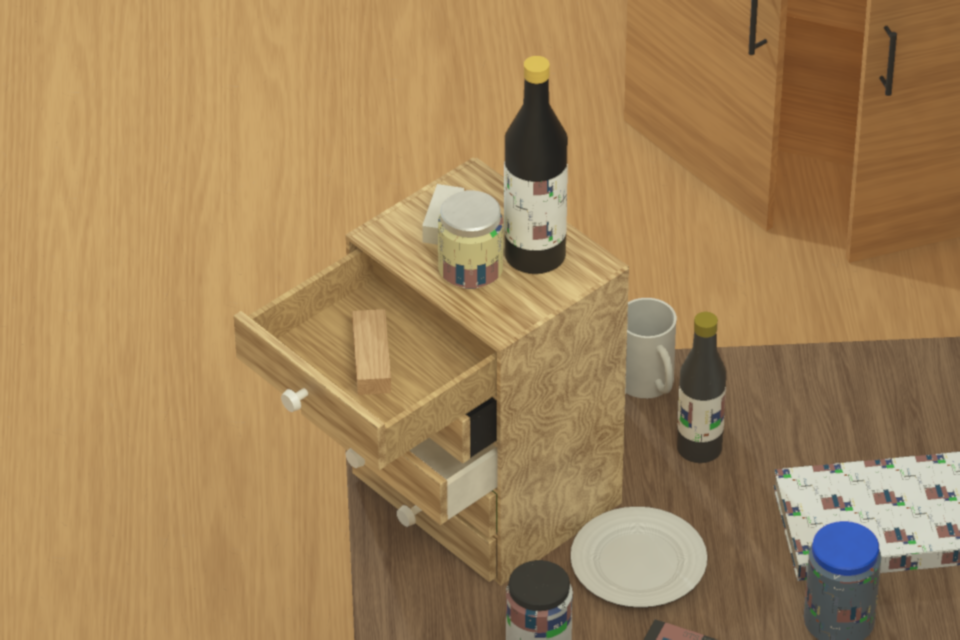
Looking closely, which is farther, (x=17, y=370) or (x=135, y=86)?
(x=135, y=86)

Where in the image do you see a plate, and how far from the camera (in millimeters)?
[638,556], 4856 millimeters

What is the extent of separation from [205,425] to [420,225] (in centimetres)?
138.3

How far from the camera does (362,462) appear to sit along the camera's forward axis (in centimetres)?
469.6

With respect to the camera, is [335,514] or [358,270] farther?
[335,514]

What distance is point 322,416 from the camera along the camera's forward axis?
4552 mm

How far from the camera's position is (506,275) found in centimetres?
463.8

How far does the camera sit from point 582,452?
4796 mm

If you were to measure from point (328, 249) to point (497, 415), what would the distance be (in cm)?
172.2

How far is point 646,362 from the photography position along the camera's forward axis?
502.4 cm

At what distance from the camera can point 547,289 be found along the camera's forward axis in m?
4.619

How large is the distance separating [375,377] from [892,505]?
2.426 ft

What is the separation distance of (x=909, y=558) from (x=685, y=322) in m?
1.396

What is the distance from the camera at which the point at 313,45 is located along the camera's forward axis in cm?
669.2

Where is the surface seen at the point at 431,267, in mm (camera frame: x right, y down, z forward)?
(-59, -64, 4649)

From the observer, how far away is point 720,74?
20.434 feet

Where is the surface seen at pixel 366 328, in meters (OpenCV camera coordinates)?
(-0.139, 0.010, 4.647)

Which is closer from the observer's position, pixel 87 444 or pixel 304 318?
pixel 304 318

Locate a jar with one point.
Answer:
(470,240)
